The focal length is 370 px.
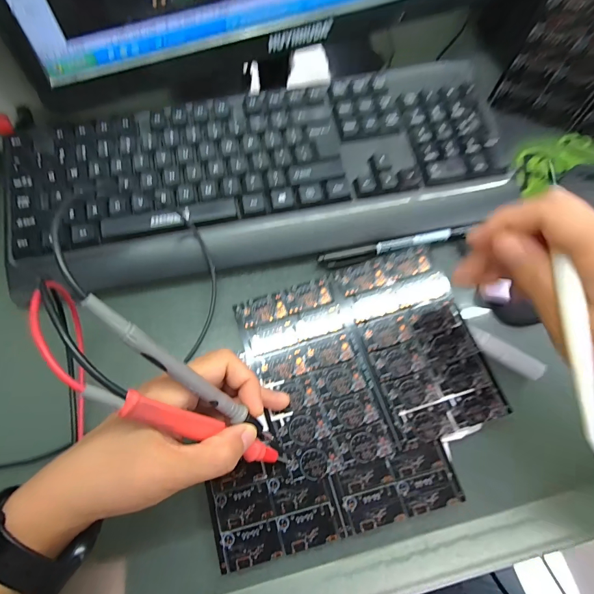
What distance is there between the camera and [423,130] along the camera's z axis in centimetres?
34.4

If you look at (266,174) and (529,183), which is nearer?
(266,174)

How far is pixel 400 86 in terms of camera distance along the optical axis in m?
0.36

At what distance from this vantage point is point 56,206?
0.30 meters

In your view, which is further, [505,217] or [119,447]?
[505,217]

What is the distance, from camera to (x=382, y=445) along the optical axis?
257 mm

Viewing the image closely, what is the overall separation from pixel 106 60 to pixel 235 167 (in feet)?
0.42

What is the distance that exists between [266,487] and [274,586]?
6.0 cm

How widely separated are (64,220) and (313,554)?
31.8 centimetres

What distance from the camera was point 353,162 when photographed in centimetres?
33.4

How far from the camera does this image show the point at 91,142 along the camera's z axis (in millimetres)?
324

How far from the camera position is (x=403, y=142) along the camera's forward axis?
343 millimetres

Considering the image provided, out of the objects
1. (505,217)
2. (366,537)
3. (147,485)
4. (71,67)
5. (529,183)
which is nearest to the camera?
(147,485)

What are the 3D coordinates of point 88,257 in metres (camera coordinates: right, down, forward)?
(-0.175, -0.032, 0.298)

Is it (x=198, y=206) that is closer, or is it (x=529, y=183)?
(x=198, y=206)

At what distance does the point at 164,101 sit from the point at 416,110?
24.4 centimetres

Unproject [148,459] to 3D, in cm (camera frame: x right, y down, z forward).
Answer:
(-7.9, 8.6, 18.3)

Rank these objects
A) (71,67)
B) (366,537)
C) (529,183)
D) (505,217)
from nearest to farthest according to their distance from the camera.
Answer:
(505,217) → (366,537) → (71,67) → (529,183)

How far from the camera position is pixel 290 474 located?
0.808 feet

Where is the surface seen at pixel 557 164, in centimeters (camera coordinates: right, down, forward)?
(24.9, -12.6, 38.4)

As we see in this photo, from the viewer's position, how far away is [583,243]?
186 mm

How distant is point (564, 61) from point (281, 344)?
0.36 m

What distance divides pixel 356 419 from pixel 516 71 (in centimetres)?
36.2
